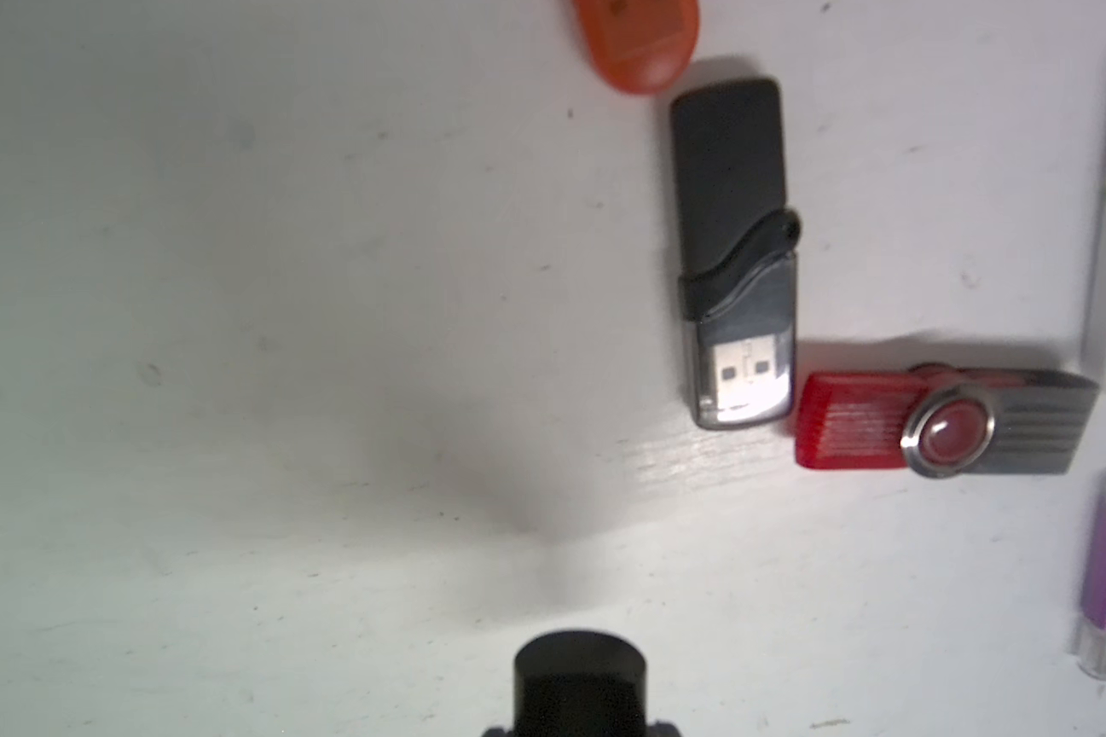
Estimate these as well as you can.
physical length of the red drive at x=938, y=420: 2.1 in
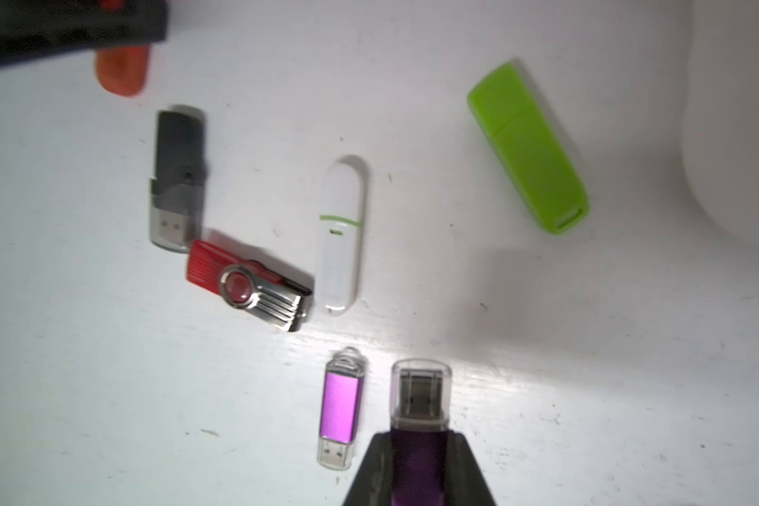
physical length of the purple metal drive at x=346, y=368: 2.2 in
